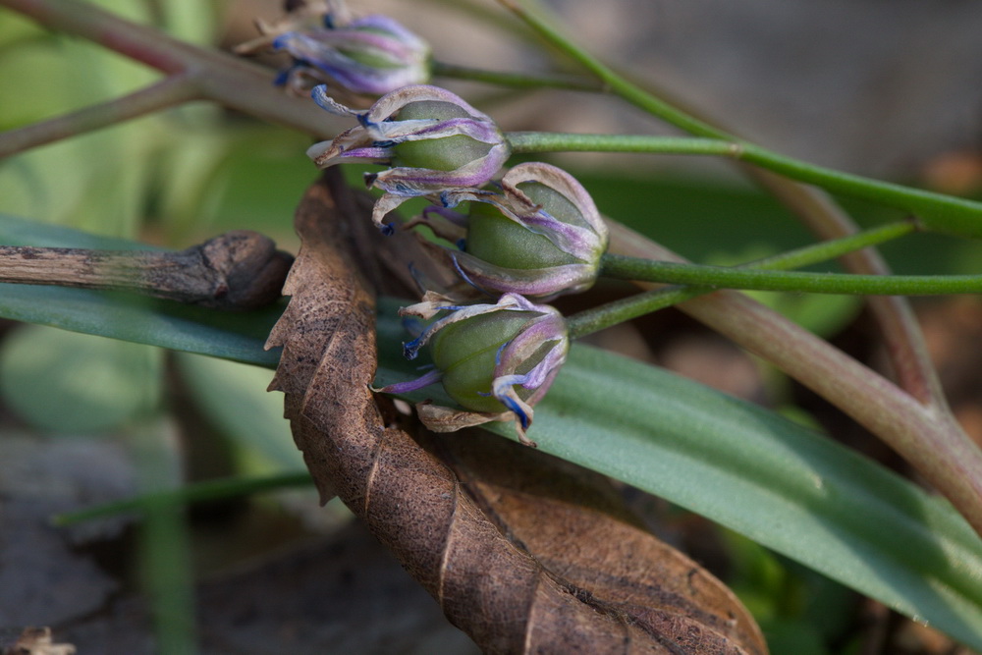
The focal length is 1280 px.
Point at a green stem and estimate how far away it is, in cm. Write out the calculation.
Pixel: (773, 262)
Endpoints: (567, 324), (914, 224)
Apparent span = √((914 − 567)² + (324 − 224)²) = 361 px
True span ≈ 2.2 cm
Depth = focal length × true span / apparent span = 1280 × 2.2 / 361 = 7.8 cm
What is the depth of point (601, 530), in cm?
8.2
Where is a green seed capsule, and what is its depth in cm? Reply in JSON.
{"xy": [476, 356], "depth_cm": 7.2}
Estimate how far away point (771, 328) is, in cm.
8.4
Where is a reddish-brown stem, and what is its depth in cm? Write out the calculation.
Pixel: (881, 305)
Endpoints: (753, 168), (946, 409)
Apparent span = √((946 − 753)² + (409 − 168)²) = 309 px
True span ≈ 2.3 cm
Depth = focal length × true span / apparent span = 1280 × 2.3 / 309 = 9.5 cm
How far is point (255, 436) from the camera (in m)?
0.11
